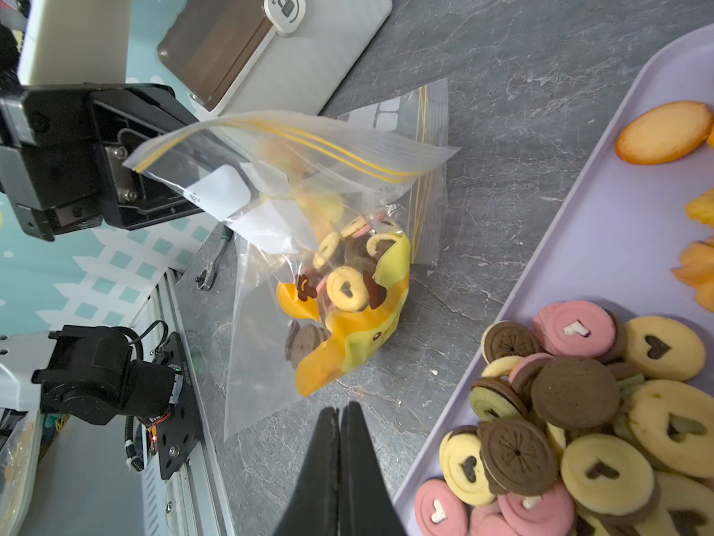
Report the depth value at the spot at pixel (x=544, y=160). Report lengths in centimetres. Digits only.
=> 24.6
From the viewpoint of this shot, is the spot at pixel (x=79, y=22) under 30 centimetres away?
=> Yes.
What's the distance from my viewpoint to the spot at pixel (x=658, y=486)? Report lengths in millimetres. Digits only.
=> 123
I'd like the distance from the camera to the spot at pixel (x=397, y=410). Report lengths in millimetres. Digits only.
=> 233
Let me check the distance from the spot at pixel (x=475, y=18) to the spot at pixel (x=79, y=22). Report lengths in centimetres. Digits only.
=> 40.1
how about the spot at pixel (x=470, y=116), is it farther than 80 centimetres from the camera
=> No.
